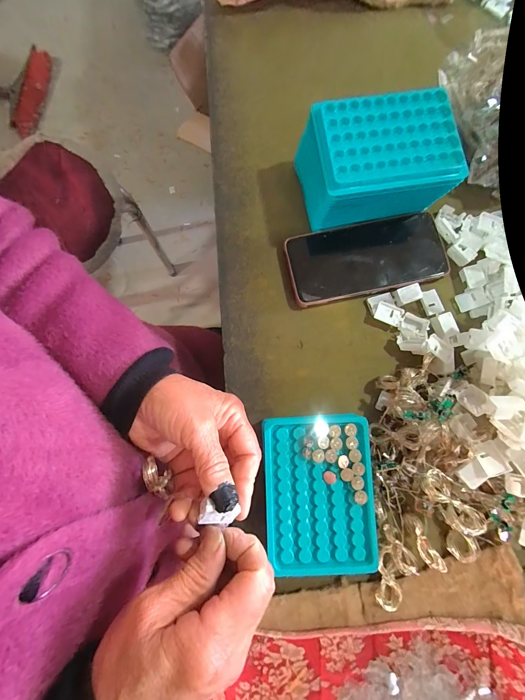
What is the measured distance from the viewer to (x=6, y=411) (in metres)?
0.159

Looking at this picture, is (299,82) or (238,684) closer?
(238,684)

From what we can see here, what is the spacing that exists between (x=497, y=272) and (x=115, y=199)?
0.659 m

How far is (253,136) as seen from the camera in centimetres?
36.5

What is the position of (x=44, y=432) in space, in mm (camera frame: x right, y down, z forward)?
(-126, 48, 178)

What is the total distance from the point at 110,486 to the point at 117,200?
595 mm

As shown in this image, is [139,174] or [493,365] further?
[139,174]

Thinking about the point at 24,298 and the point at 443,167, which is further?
the point at 443,167

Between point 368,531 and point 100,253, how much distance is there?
63.7 centimetres

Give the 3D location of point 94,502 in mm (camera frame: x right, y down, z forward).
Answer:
(-117, 106, 214)

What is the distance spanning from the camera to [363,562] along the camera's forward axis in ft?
0.874

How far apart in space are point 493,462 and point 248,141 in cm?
41.5

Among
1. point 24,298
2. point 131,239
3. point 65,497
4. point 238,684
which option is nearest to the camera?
point 65,497

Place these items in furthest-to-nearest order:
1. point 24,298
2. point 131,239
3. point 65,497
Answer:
point 131,239 > point 24,298 > point 65,497

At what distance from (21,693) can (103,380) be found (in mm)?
173

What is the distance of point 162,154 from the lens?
1.132 metres

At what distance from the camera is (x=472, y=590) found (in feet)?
0.913

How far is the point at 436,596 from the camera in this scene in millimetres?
280

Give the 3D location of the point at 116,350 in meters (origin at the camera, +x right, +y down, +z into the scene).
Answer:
(-0.114, 0.000, 0.239)

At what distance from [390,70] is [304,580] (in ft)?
2.058

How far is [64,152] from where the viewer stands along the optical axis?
59.3cm

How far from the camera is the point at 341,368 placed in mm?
322

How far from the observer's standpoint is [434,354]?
29.7 cm
